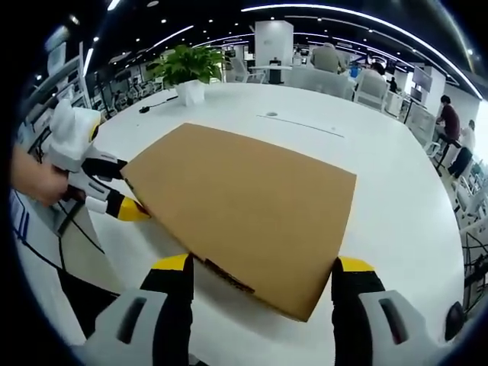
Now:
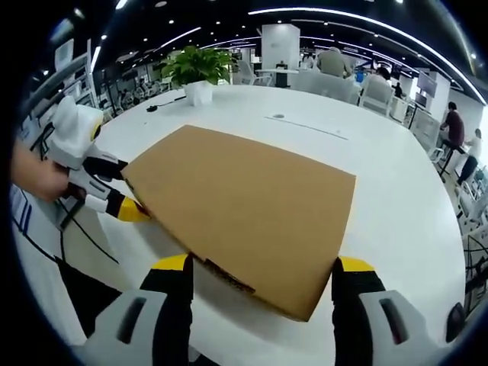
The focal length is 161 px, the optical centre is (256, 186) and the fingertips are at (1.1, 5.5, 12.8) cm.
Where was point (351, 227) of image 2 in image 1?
[350, 227]
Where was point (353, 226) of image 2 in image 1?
[352, 225]
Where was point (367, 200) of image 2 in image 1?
[365, 200]
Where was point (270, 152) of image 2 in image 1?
[269, 150]
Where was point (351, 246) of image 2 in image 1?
[351, 246]
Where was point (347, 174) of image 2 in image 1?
[347, 172]
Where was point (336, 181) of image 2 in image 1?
[336, 179]
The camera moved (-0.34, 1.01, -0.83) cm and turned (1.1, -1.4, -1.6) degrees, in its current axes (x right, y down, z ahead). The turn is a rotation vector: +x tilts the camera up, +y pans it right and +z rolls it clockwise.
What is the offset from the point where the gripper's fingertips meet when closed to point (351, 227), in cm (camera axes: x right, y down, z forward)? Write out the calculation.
In image 1: (350, 227)
Lens distortion: too large to triangulate
Estimated depth ≈ 21.9 cm
Right of the camera ≈ 15.0 cm
Down from the camera ≈ 6.5 cm
From the fingertips = (right, down, depth) - fingertips = (15.0, 6.5, 21.9) - (1.1, 5.5, 12.8) = (13.9, 1.0, 9.1) cm
If I closed now, would that point be between the fingertips? no
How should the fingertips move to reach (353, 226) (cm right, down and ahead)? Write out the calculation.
In image 1: (352, 225)
Lens distortion: too large to triangulate
Estimated depth ≈ 22.1 cm
Right of the camera ≈ 15.6 cm
Down from the camera ≈ 6.4 cm
From the fingertips = (right, down, depth) - fingertips = (15.6, 6.4, 22.1) - (1.1, 5.5, 12.8) = (14.5, 0.9, 9.3) cm
If I closed now, would that point be between the fingertips? no
